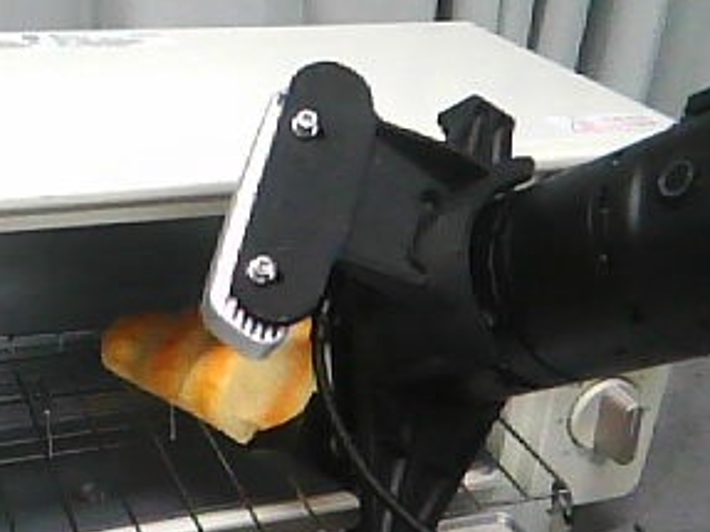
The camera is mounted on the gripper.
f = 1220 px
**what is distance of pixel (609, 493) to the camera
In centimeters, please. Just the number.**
59.1

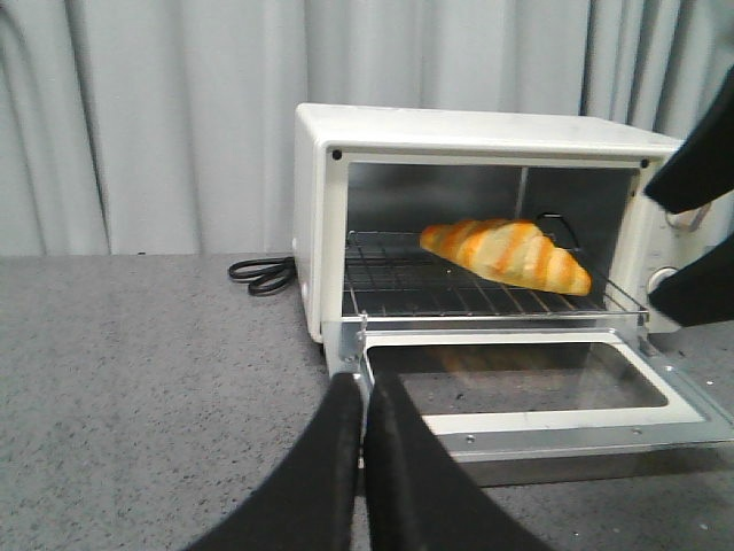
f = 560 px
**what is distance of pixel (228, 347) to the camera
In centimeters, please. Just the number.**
51.7

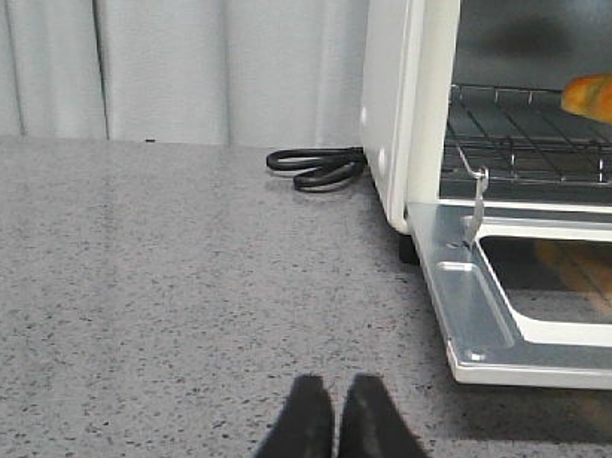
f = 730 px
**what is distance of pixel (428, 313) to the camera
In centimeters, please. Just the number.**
37.3

